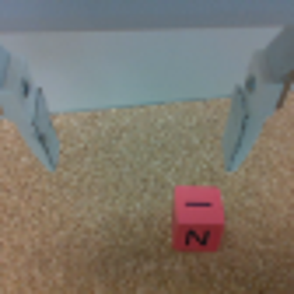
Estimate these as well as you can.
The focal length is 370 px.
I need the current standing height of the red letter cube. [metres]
0.036m
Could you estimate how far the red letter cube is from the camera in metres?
0.260m
